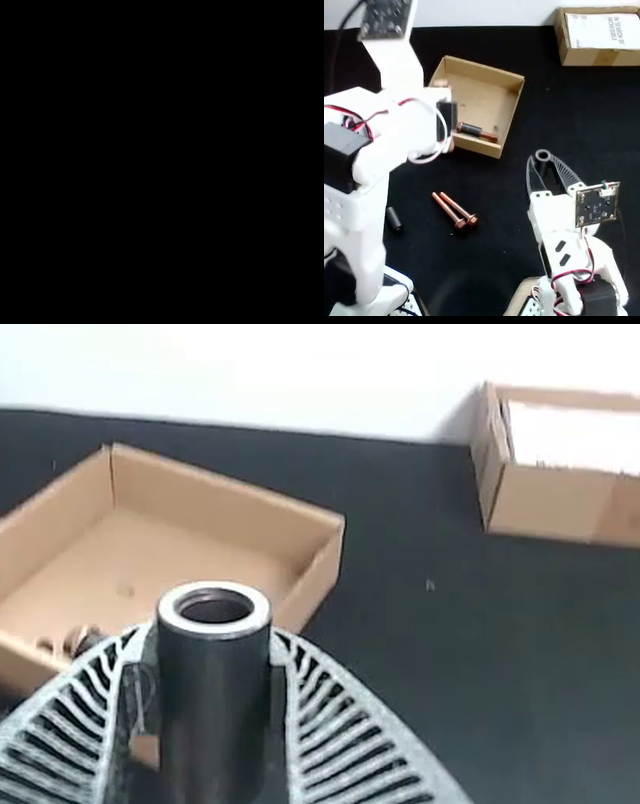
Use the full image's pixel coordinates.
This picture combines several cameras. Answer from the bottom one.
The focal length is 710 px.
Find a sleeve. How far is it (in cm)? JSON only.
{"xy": [212, 708], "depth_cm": 11.8}
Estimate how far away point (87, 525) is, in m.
0.447
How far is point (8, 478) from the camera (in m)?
0.524
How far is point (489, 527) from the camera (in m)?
0.445
